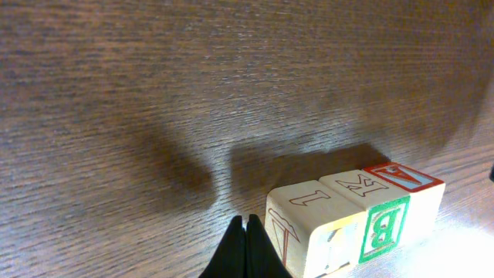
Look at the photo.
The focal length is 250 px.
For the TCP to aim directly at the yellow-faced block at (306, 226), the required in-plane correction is 23mm right and 2mm up.
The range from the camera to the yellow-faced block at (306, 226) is 93mm.
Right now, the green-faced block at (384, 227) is 64mm from the gripper tips.
